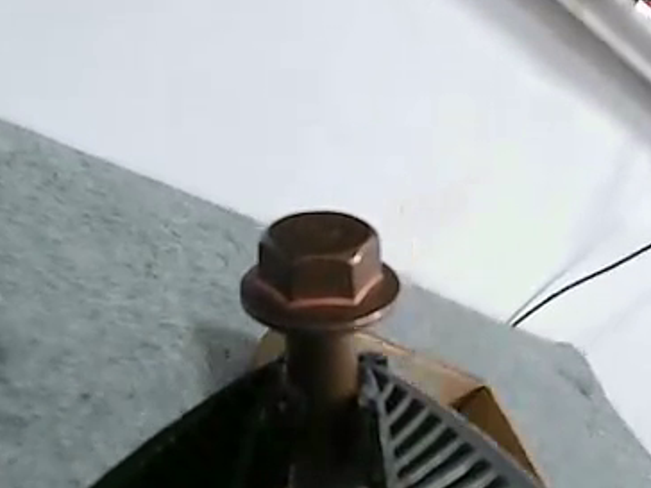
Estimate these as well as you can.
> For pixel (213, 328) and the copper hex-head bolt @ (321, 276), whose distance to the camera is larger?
Pixel (213, 328)
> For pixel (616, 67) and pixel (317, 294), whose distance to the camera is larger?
Pixel (616, 67)
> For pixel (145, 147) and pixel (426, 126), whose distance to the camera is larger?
Pixel (426, 126)
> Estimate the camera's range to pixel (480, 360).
624 mm
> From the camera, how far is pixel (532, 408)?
611 mm
